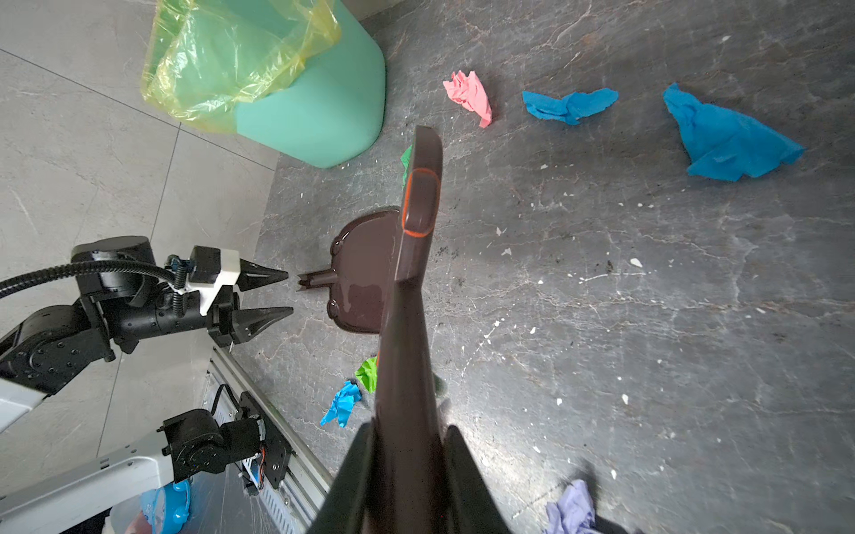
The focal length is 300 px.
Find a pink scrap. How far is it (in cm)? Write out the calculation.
Position in the image: (464, 87)
Edge pixels: (455, 74), (486, 126)
Apparent span = sqrt((486 - 455)^2 + (126 - 74)^2) = 61 px
True span ≈ 7.8 cm
Depth = focal length * true span / apparent span = 300 * 7.8 / 61 = 38.4 cm
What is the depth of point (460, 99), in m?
0.387
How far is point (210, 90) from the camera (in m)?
0.335
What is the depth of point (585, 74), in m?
0.300
